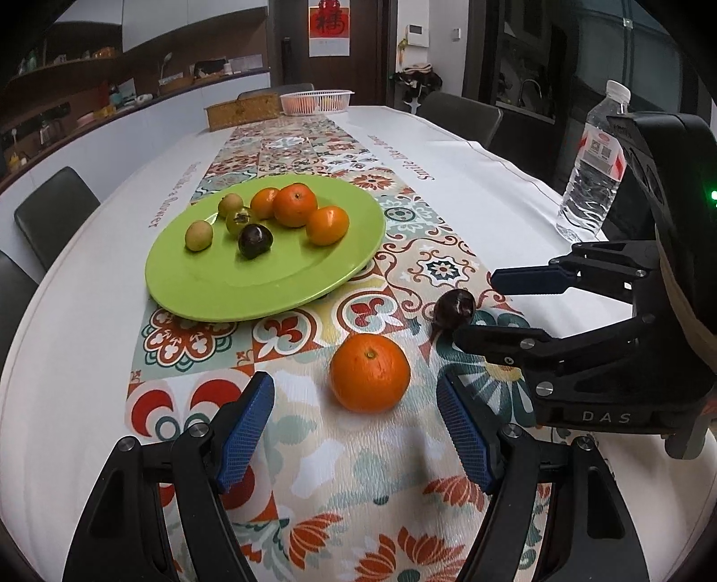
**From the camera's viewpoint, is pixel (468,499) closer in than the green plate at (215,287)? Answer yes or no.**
yes

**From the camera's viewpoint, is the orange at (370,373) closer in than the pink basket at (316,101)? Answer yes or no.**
yes

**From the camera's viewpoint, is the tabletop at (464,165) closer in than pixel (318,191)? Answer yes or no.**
no

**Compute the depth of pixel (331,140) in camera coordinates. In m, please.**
0.481 m

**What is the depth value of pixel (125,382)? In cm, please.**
13.7 cm

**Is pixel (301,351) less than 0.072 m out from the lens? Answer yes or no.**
no

